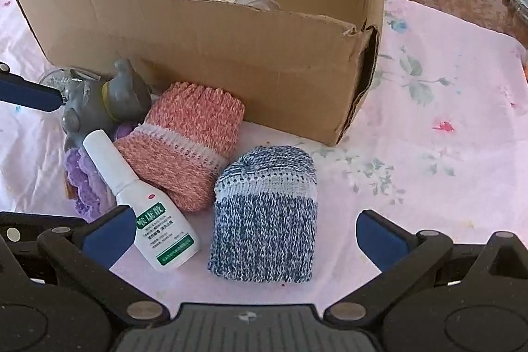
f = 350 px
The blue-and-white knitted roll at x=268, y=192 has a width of 6 cm.
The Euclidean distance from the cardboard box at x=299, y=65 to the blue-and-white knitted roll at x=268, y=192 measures 7 cm.
